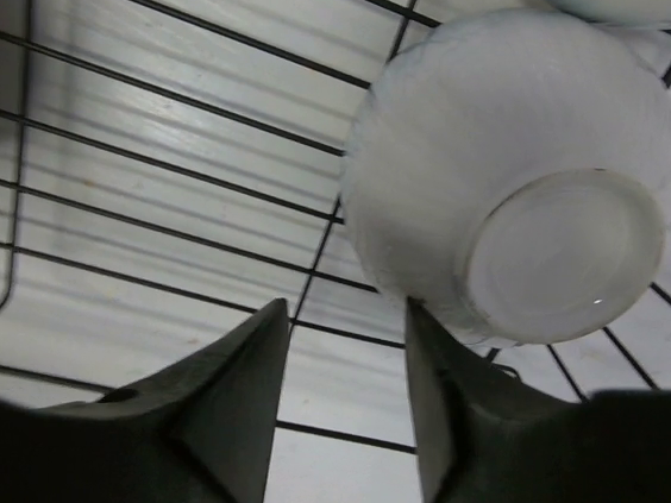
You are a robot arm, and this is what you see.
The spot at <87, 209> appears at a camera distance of 21.3 cm.
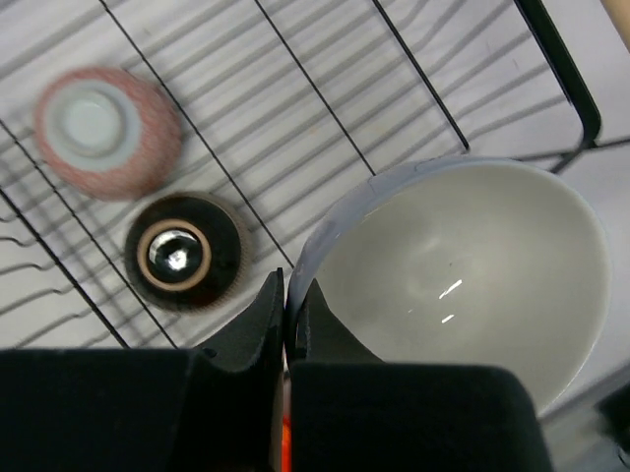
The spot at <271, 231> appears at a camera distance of 38.5 cm.
